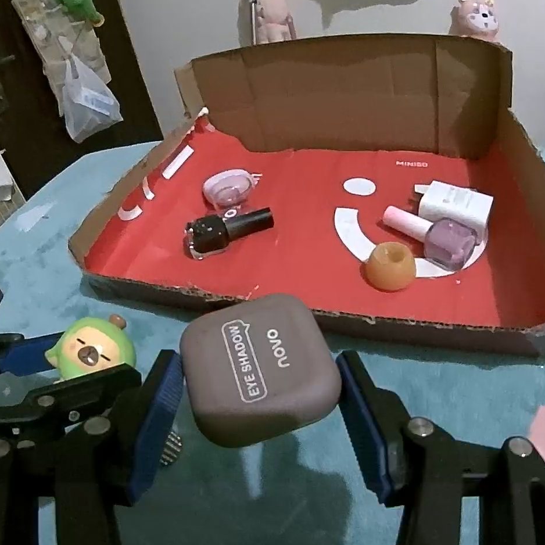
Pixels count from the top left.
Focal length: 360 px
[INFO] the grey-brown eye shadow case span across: 48 millimeters
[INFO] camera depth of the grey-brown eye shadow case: 107 millimeters
